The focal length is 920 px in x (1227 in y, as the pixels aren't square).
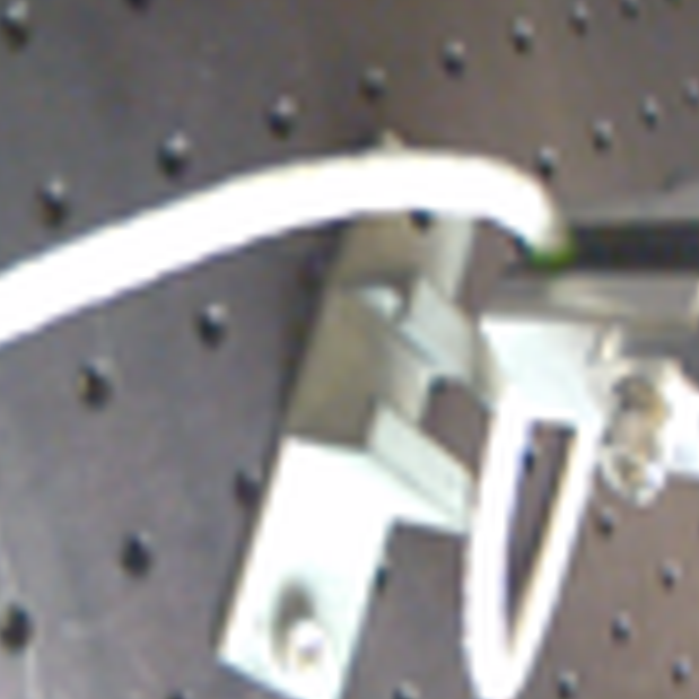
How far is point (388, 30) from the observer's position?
0.650 ft

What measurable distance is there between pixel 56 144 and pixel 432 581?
0.108m

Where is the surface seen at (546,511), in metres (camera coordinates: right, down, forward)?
(0.049, 0.031, 0.226)

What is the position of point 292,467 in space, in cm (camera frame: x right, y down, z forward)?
(-1.1, 1.7, 17.9)

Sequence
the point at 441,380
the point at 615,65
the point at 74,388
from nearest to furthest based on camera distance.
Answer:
the point at 74,388, the point at 441,380, the point at 615,65

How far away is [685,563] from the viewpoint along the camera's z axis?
26.4 cm

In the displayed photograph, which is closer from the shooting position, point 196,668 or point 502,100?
point 196,668

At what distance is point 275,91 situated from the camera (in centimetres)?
18.1

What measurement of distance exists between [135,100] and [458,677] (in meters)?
0.121

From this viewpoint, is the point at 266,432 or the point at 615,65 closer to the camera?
the point at 266,432

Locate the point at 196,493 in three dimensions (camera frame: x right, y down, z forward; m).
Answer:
(-0.029, 0.020, 0.169)

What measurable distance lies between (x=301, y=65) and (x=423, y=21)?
0.117ft

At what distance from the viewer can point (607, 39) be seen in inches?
9.65

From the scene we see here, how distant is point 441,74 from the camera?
8.17 inches

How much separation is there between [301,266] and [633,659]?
0.137 metres

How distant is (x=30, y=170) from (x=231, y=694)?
83 millimetres

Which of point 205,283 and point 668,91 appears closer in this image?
point 205,283

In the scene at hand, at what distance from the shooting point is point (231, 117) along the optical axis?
175mm

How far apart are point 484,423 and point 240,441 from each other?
6.5cm

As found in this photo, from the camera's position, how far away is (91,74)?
0.158 m

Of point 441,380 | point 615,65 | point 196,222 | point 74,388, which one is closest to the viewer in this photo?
point 196,222

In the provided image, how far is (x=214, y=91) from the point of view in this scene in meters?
0.172

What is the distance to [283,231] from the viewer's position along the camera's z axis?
18.1 centimetres
